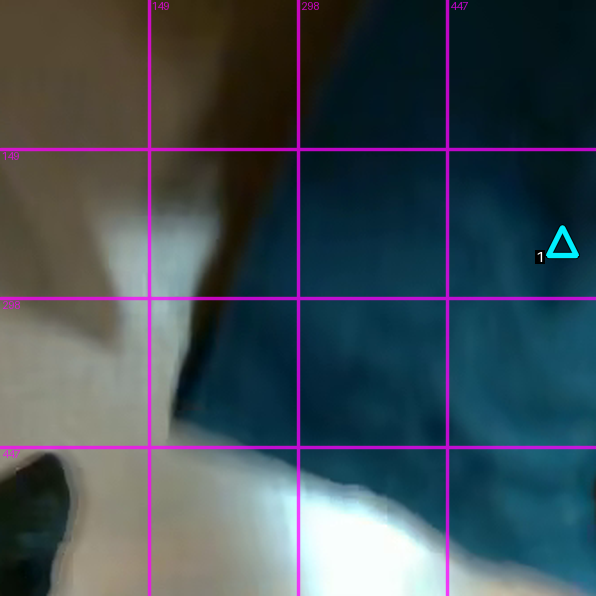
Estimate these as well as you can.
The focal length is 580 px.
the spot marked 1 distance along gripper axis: 4cm
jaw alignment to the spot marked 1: right 5cm / up 3cm
